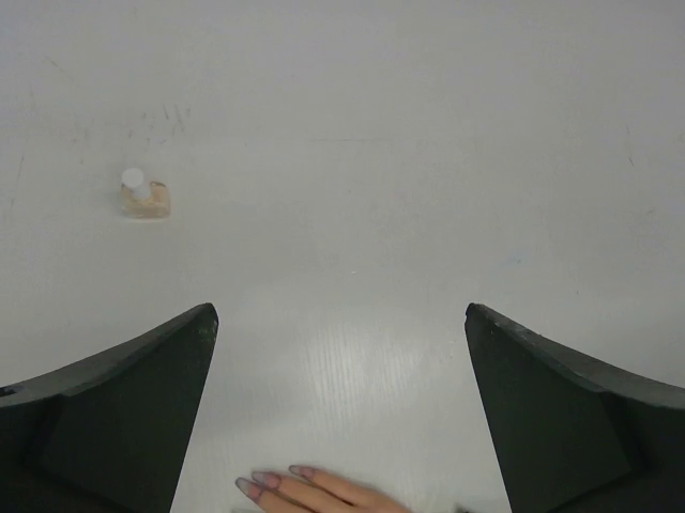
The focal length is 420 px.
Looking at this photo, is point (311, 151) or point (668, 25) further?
point (668, 25)

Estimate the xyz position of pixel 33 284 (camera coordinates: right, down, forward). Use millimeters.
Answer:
(-251, 18, 336)

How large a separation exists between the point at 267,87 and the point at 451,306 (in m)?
0.287

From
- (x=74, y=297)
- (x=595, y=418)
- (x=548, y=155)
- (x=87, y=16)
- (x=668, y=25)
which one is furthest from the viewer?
(x=668, y=25)

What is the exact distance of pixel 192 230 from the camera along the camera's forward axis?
1.230 ft

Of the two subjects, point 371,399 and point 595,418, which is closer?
point 595,418

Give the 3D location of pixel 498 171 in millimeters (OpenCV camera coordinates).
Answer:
(171, -102, 465)

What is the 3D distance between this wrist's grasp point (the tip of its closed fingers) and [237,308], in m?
0.240

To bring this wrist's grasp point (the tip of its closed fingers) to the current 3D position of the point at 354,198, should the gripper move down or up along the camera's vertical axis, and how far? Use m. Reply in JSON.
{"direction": "up", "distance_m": 0.082}

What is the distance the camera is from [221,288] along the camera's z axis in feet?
1.213

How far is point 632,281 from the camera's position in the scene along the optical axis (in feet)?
1.559

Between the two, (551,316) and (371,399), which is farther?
(551,316)

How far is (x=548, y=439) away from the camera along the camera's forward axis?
3.56 inches

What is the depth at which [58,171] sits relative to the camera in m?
0.359

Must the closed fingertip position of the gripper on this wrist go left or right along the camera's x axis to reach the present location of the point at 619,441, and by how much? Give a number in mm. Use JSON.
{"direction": "right", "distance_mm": 46}

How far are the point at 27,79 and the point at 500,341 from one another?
45.2cm

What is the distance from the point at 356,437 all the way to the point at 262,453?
0.269 ft

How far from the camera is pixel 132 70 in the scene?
15.50 inches

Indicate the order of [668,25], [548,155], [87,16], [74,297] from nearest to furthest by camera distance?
[74,297]
[87,16]
[548,155]
[668,25]

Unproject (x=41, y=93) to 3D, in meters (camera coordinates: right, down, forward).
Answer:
(-0.270, -0.151, 0.370)

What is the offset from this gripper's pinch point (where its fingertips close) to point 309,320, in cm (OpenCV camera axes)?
(-2.9, 3.5, 23.2)

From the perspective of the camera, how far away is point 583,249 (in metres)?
0.469

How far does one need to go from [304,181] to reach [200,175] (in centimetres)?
9.7

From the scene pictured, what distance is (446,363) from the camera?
40.3 cm

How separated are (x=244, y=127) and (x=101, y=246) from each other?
16.9 cm

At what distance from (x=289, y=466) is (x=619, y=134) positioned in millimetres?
540

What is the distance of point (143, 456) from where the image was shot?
0.096 m
